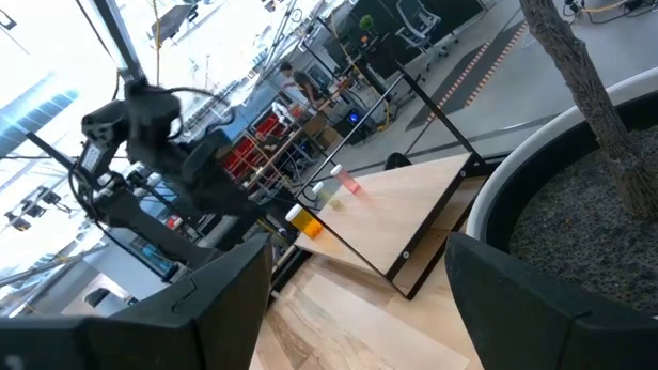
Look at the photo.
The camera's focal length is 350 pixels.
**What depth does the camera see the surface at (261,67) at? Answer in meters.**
approx. 4.15m

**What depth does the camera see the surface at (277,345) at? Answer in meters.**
approx. 0.57m

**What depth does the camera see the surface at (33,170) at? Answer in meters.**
approx. 3.40m

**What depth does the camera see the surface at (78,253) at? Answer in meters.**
approx. 3.58m

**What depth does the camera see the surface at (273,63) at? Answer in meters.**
approx. 4.16m

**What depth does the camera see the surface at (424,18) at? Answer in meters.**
approx. 4.06m

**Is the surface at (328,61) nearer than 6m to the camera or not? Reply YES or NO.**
YES

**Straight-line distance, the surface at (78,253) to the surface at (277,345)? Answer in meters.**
approx. 3.97m

